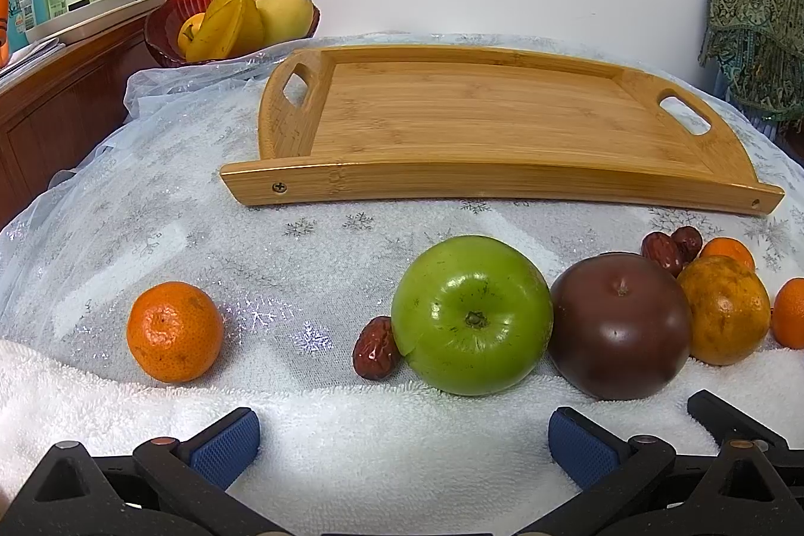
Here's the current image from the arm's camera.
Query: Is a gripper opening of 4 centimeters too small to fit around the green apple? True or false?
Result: true
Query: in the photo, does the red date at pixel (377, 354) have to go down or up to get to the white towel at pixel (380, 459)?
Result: down
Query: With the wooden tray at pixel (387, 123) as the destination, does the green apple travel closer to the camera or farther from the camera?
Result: farther
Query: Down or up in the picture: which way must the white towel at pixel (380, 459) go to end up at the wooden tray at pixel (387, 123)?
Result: up
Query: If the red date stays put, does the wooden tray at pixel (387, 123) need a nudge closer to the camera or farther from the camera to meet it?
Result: closer
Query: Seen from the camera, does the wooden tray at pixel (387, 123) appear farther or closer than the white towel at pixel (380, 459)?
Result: farther
